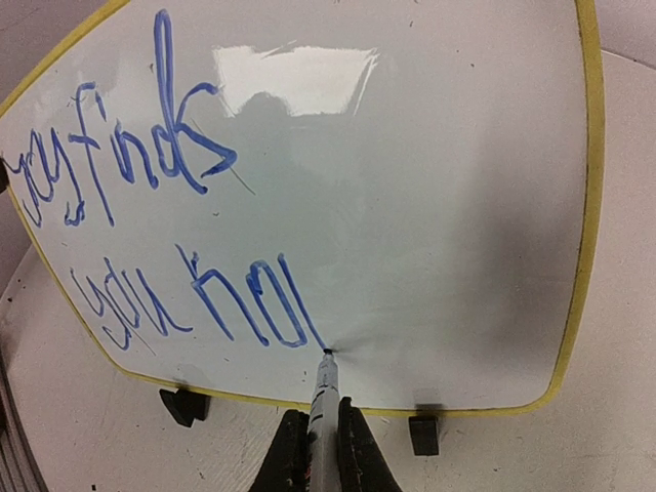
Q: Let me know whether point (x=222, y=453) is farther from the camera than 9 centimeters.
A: Yep
